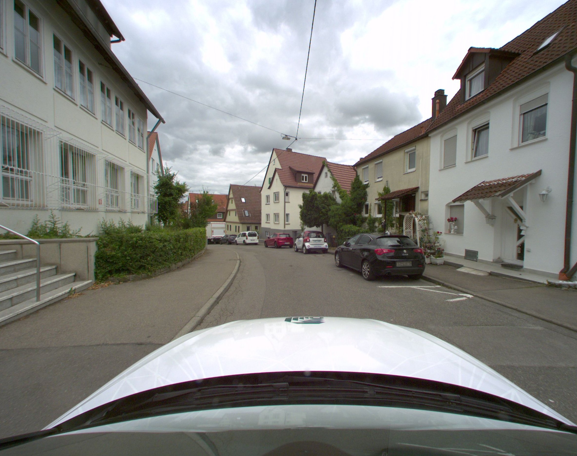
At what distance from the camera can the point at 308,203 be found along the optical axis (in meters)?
21.3

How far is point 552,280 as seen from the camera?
17.7 ft

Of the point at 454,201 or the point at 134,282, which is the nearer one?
the point at 134,282

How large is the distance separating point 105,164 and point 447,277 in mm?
12381

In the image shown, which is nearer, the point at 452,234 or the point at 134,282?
the point at 134,282

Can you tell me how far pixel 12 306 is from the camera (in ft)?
13.2

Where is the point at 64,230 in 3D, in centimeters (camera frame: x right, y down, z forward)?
(-671, 7, 754)

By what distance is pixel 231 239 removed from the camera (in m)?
35.2

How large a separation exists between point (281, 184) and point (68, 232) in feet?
82.1

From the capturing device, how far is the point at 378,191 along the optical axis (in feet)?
51.7

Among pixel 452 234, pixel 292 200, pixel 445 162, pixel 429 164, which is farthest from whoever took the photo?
pixel 292 200

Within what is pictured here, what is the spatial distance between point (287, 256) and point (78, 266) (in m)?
9.50

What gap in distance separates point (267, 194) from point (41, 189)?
30.8 m

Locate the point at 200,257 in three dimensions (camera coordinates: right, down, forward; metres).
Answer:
(-4.59, 1.53, 12.79)

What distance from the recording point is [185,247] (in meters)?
9.99

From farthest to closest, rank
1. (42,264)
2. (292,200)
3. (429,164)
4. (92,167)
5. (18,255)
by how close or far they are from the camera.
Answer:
(292,200) → (429,164) → (92,167) → (18,255) → (42,264)

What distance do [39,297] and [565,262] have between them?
11.8 m

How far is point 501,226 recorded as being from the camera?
793 cm

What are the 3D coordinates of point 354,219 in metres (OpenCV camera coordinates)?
(5.10, -0.64, 17.93)

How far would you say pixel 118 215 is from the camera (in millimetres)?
10879

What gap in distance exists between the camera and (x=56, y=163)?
7260mm

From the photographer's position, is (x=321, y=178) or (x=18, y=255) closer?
(x=18, y=255)

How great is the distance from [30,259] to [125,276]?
1.71m
